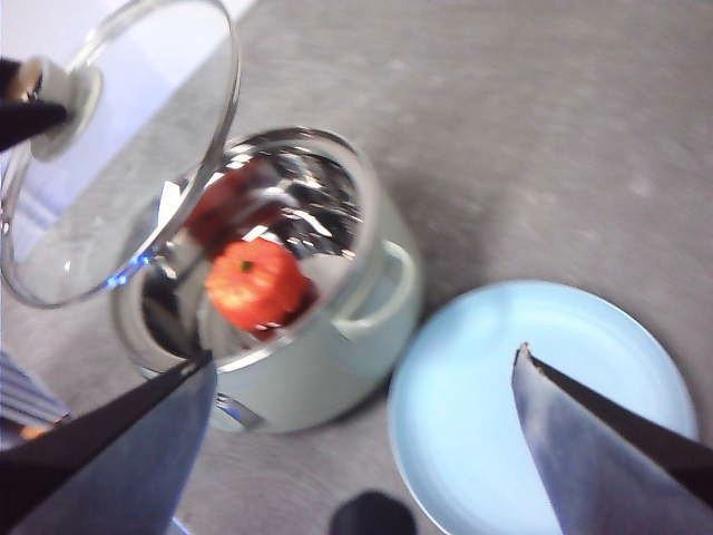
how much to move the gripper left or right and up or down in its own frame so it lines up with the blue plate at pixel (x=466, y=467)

The gripper should go 7.4 cm to the right and 19.6 cm down.

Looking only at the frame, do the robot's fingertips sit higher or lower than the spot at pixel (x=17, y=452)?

The robot's fingertips are higher in the frame.

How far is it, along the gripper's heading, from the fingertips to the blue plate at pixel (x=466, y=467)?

17.3 cm forward.

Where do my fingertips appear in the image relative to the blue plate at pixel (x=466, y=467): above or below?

In the image, the fingertips are above the blue plate at pixel (x=466, y=467).

